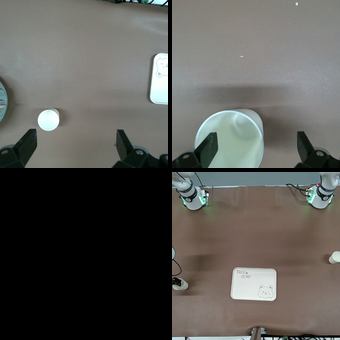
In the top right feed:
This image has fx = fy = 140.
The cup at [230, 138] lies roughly 6.5 cm from the fingertips.
